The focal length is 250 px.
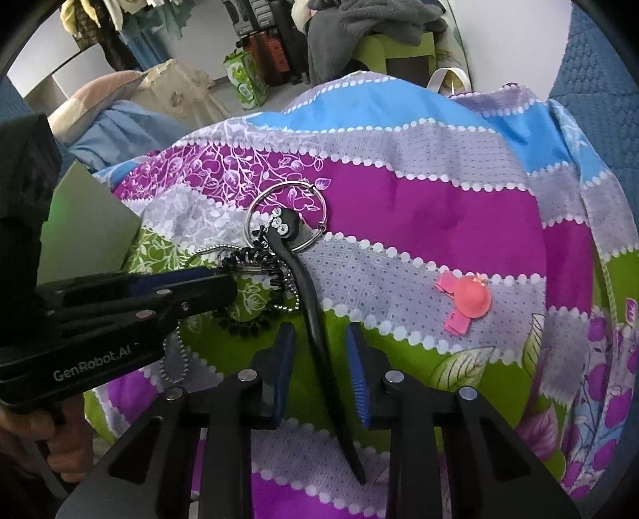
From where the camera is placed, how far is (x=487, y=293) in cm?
11.3

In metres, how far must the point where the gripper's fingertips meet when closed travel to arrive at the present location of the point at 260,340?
0.04

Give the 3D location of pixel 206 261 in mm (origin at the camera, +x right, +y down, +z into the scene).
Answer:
(-85, -4, 174)

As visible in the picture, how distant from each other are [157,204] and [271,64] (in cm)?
155.1

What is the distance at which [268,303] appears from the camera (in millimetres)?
143

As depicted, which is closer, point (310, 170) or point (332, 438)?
point (332, 438)

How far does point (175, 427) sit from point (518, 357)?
14.1 centimetres

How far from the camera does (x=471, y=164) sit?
0.14 meters

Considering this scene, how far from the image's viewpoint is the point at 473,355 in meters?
0.11

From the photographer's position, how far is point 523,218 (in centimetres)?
11.3

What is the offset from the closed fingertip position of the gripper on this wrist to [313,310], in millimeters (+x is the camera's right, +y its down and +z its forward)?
(-3, -13, 2)

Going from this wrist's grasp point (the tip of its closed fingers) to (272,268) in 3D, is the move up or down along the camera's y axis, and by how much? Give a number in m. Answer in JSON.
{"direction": "up", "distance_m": 0.035}

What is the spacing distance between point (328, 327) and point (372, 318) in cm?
2.4

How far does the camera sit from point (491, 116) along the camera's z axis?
15.4cm

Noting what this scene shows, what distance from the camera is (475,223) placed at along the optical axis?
133mm

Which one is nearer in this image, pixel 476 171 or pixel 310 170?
pixel 476 171

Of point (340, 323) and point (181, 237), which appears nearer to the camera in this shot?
point (340, 323)

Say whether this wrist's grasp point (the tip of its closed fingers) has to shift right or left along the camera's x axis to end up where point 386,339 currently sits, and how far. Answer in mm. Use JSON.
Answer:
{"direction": "right", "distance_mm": 36}

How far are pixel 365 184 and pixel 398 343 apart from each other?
112 millimetres

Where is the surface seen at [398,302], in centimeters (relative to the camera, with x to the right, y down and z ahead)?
(4.5, 2.0, 13.1)

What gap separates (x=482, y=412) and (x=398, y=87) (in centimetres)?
25.2

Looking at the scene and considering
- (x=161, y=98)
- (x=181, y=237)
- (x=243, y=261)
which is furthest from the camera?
(x=161, y=98)

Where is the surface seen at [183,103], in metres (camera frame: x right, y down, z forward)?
(-0.428, -0.519, 0.566)

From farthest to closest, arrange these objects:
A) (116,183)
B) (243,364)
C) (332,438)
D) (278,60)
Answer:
(278,60), (116,183), (243,364), (332,438)

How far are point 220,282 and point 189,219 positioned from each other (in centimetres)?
9.5

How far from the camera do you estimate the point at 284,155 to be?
0.20 m

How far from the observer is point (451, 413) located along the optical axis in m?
0.06
